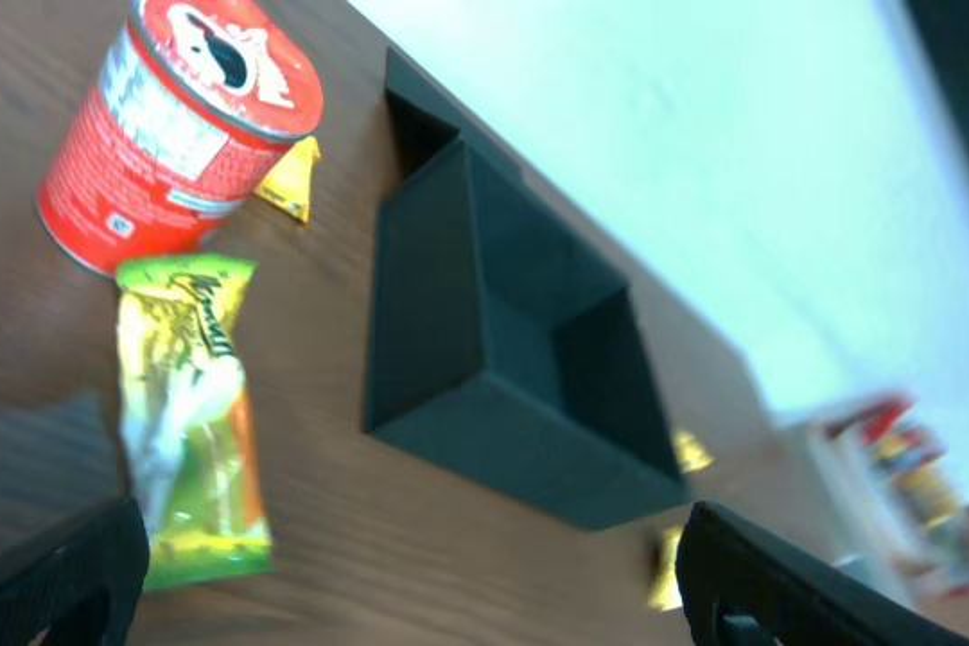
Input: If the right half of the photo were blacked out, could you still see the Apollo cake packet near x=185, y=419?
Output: yes
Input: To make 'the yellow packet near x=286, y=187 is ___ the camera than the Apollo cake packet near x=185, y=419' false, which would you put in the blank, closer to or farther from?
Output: closer to
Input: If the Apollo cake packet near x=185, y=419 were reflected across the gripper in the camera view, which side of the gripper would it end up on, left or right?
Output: right
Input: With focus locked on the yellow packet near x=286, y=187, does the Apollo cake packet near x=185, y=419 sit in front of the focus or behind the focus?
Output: in front of the focus
